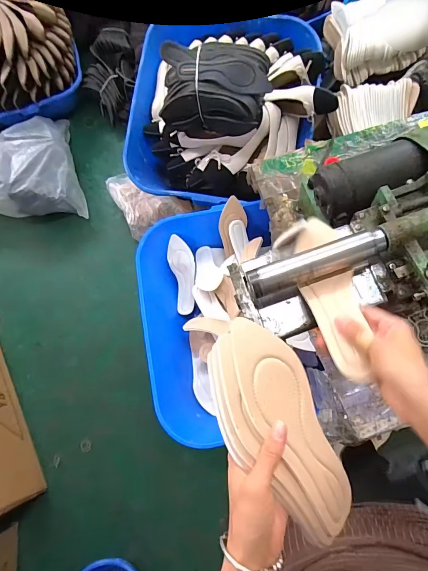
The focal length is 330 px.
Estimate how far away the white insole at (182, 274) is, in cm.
94.9
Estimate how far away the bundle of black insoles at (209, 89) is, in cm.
85.6
